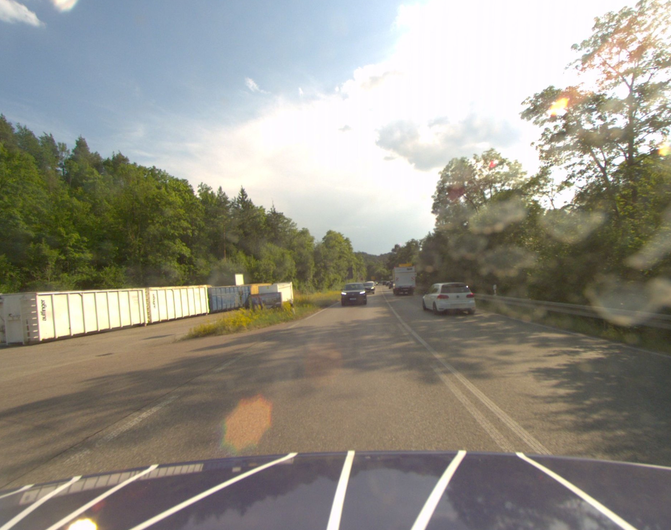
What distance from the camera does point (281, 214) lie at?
236ft

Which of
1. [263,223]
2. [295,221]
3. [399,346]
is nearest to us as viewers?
[399,346]

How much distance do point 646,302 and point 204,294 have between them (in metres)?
28.6

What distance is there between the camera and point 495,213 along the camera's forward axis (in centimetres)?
1851

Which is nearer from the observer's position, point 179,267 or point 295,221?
point 179,267

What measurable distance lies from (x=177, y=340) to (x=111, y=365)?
5652 mm

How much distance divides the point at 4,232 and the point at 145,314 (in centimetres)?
2245

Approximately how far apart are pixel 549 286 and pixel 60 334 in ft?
75.7

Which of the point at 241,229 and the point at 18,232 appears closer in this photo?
the point at 18,232

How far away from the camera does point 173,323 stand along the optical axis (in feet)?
79.3

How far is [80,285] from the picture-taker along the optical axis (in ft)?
135

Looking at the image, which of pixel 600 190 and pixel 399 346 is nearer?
pixel 399 346

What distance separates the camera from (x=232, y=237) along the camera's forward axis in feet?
171

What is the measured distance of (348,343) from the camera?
350 inches

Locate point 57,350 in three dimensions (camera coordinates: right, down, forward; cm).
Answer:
(-1229, 381, 1499)

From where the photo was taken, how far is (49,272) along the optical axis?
108 ft

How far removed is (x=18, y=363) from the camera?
40.9 feet

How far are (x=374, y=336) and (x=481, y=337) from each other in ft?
10.0

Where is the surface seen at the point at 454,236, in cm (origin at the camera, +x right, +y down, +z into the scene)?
(1016, -236, 2743)

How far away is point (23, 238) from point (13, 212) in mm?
8253

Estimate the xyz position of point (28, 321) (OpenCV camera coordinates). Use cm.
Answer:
(-1469, 278, 1642)

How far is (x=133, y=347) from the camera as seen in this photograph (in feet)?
47.8

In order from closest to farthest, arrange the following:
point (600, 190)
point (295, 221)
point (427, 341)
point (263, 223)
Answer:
point (427, 341)
point (600, 190)
point (263, 223)
point (295, 221)
